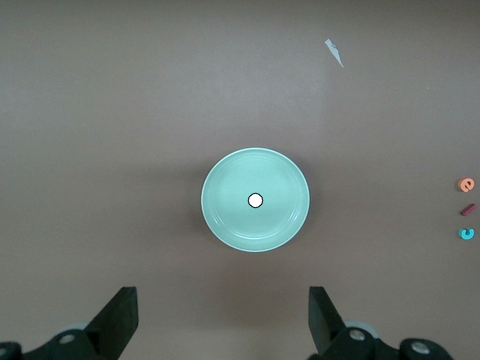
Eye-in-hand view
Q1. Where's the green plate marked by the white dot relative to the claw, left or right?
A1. Right

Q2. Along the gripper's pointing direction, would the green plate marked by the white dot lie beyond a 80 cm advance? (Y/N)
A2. N

